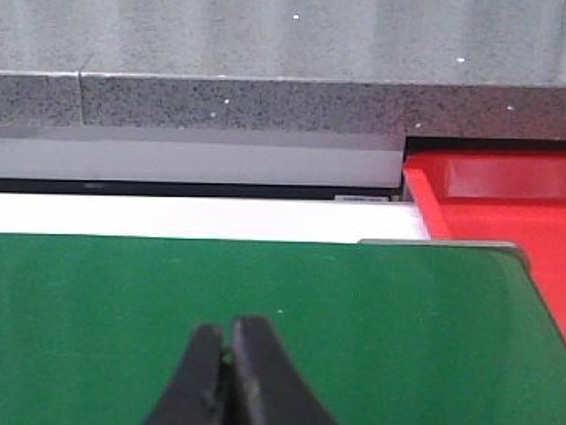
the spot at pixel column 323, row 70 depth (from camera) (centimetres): 51.3
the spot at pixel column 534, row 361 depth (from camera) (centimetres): 29.7
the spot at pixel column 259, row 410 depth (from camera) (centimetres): 8.7
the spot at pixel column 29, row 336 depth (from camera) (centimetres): 29.4
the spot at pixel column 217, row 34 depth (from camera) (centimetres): 57.7
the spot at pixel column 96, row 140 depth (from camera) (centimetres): 52.6
